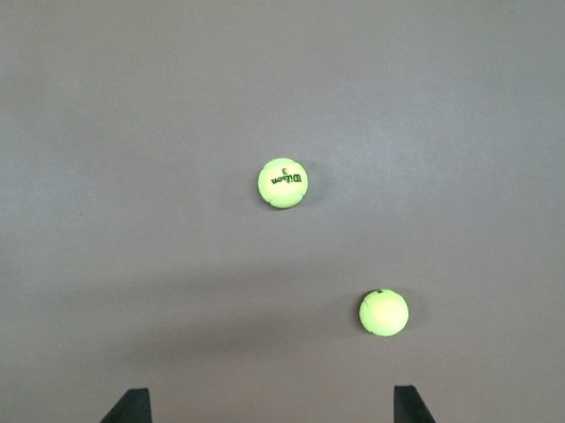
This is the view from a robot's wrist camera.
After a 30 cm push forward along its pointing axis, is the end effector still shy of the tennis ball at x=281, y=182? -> Yes.
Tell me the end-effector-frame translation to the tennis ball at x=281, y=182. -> 0.9 cm left, then 9.5 cm up, then 39.7 cm forward.
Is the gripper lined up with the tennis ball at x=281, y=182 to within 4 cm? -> No.
